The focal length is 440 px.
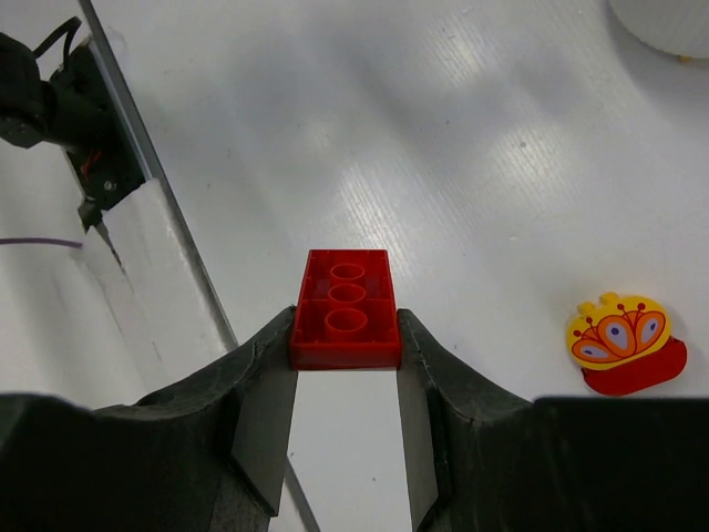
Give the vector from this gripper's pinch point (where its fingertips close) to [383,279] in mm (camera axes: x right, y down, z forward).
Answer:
(12, -13, 4)

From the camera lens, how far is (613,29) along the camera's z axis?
0.31m

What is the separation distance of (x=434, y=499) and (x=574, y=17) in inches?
14.50

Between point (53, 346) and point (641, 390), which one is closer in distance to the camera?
point (641, 390)

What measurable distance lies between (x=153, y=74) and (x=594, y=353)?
1.694ft

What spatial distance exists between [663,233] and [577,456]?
33.3 centimetres

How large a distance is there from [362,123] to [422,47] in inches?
3.16

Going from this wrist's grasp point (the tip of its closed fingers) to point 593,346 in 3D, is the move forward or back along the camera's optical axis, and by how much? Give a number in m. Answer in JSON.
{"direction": "forward", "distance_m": 0.139}

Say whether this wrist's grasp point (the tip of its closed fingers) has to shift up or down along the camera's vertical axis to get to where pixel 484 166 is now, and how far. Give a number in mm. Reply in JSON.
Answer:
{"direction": "up", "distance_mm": 96}

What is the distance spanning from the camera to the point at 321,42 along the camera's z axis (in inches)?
15.91

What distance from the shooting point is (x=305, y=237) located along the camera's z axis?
16.13 inches

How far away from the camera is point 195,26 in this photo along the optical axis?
0.46 m

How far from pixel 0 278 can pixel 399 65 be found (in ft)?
2.01

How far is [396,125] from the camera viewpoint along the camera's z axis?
37.6 cm

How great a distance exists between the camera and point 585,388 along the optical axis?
31.9 centimetres

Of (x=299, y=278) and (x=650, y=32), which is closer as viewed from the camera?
(x=650, y=32)

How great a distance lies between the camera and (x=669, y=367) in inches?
10.71

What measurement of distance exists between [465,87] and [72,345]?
55.2 centimetres

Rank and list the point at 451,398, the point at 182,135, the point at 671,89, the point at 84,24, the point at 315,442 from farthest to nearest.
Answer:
the point at 84,24 > the point at 182,135 > the point at 315,442 > the point at 671,89 > the point at 451,398

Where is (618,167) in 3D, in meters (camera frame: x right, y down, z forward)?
(0.184, -0.069, 0.311)

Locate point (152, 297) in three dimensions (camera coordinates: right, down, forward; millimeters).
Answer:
(-233, 37, 478)

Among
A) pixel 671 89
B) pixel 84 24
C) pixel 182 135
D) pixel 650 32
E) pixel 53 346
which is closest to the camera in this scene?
pixel 650 32

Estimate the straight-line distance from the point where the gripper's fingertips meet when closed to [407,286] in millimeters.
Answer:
226

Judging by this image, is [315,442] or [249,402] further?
[315,442]

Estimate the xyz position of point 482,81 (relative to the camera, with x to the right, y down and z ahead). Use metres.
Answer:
(0.096, -0.146, 0.348)

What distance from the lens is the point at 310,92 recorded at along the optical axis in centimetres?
40.8

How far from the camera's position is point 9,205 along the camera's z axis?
59.6 cm
